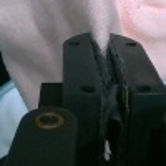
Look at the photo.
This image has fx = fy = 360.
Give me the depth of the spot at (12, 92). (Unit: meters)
About 0.254m
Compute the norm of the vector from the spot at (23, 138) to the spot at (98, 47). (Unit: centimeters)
About 5.5cm
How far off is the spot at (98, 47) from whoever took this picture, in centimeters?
About 11.6cm
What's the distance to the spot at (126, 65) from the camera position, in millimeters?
About 94mm
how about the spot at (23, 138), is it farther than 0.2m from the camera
Nope
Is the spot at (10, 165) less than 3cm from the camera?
Nope
